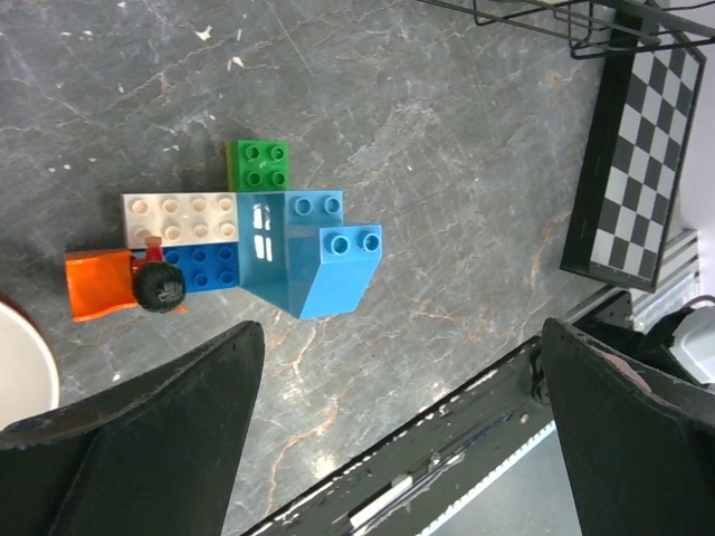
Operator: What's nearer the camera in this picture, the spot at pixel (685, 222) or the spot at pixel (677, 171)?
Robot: The spot at pixel (677, 171)
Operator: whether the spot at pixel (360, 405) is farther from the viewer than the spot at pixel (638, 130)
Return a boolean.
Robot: False
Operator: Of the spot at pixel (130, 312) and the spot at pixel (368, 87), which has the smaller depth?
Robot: The spot at pixel (130, 312)
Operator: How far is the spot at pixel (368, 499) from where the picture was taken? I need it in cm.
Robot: 44.0 cm
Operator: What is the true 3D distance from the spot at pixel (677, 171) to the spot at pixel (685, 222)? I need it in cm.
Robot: 16.0 cm
